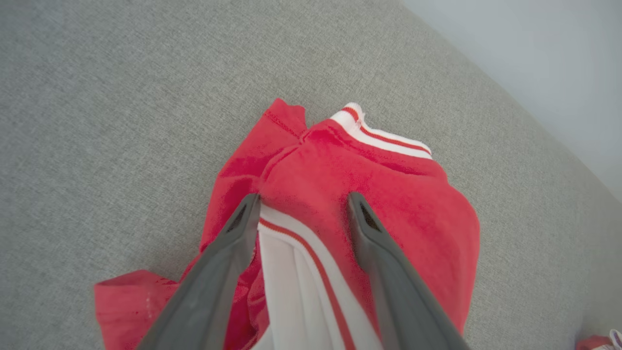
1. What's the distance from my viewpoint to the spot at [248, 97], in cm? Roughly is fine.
It's 16cm away.
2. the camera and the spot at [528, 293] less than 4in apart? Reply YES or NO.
NO
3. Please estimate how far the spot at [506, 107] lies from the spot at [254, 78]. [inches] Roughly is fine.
Roughly 9in in a straight line.
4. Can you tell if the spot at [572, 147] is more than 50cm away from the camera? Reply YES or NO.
NO
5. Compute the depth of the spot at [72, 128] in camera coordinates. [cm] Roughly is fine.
Looks like 13cm.
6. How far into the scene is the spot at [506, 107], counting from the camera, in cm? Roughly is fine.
Its depth is about 22cm.
